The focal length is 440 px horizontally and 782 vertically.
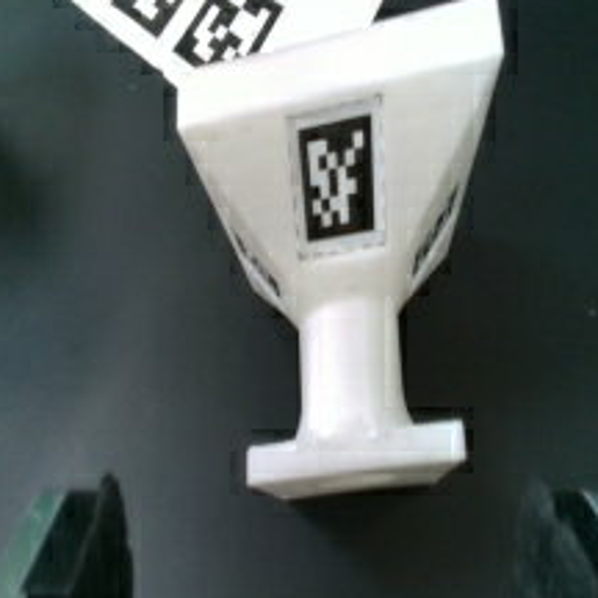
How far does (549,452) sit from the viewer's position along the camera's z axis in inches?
6.25

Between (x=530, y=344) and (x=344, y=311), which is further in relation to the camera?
(x=530, y=344)

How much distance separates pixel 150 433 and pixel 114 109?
0.406 ft

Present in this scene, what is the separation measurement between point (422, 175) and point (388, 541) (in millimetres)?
78

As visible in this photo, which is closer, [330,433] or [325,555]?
[330,433]

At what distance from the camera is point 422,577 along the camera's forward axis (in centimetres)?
15.3

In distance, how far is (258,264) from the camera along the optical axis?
15.3cm

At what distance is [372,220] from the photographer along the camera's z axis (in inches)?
4.95

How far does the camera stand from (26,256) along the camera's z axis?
0.752ft

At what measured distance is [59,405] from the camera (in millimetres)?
198

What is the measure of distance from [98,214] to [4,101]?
0.329 feet

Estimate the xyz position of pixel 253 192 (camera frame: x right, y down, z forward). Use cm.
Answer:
(-1.3, -1.7, 12.5)

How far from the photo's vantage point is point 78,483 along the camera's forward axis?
184 millimetres

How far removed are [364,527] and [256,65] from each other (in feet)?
0.327

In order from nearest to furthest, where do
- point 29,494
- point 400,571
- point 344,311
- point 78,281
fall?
point 344,311 < point 400,571 < point 29,494 < point 78,281

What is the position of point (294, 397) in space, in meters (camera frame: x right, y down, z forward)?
(-0.002, 0.023, 0.181)

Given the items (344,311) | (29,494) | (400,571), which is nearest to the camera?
(344,311)

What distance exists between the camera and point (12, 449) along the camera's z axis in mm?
195

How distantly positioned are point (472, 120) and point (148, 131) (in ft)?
0.604

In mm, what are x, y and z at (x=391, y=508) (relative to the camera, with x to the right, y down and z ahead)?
(34, 43, 161)

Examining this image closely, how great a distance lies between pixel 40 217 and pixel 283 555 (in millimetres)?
172

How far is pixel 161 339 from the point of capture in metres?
0.200
